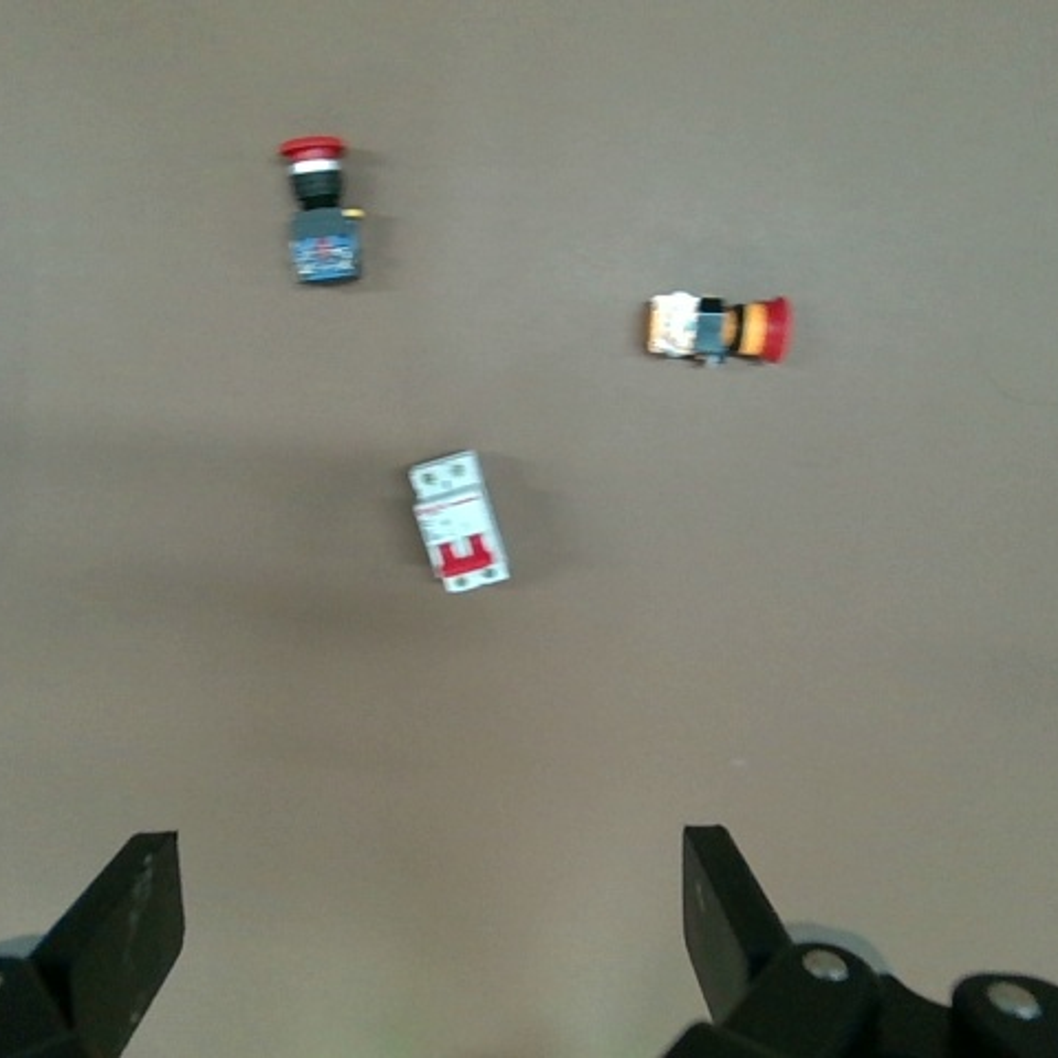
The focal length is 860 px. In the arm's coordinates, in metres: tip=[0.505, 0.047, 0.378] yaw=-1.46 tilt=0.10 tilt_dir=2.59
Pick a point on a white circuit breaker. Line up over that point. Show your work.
White circuit breaker: pixel (455, 519)
Spot straight below the gripper: (501, 509)
Error right in the picture ≈ -0.024 m
Error up in the picture ≈ 0.006 m
Picture right, in the arm's axes = (cos(yaw), sin(yaw)) = (cos(-1.46), sin(-1.46)) = (0.111, -0.994)
Picture up, in the arm's axes = (-sin(yaw), cos(yaw)) = (0.994, 0.111)
Move = error right × picture right + error up × picture up = -0.024 × (0.111, -0.994) + 0.006 × (0.994, 0.111) = (0.003, 0.025) m
Target = tip + move = (0.505, 0.047) + (0.003, 0.025) = (0.508, 0.072) m
Length of the move = √(0.003² + 0.025²) = 0.025 m
Lined up before the move (within 0.02 m)? 0.025 ≥ 0.02, so no
